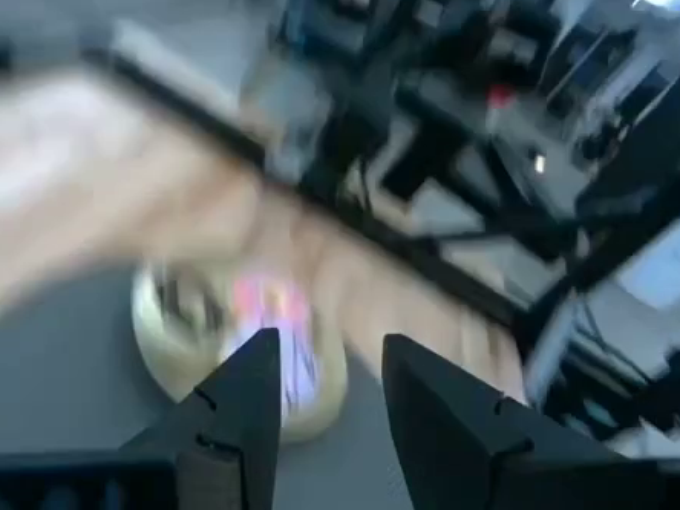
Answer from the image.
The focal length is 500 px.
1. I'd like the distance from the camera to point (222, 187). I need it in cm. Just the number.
58.3
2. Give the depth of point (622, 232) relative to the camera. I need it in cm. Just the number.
64.1
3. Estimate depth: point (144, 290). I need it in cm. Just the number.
35.4
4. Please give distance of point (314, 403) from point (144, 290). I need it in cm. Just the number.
15.7
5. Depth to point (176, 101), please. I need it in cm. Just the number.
67.0
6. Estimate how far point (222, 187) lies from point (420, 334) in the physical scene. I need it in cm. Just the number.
29.2
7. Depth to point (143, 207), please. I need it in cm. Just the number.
48.0
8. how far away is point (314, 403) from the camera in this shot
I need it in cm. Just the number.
38.5
